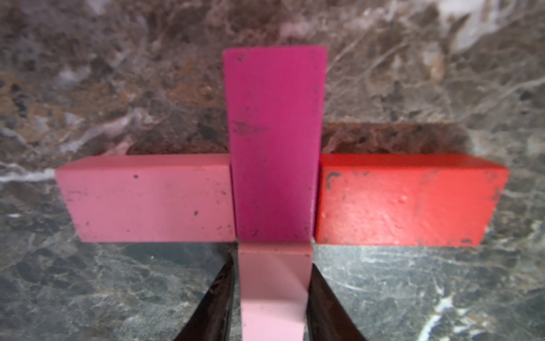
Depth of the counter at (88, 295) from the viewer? 10.4 cm.
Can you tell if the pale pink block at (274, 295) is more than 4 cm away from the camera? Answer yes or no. Yes.
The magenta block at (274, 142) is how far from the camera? 5.9 cm.
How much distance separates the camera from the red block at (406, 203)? 6.6 cm.
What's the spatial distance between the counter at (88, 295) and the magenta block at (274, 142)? 13.1 cm.
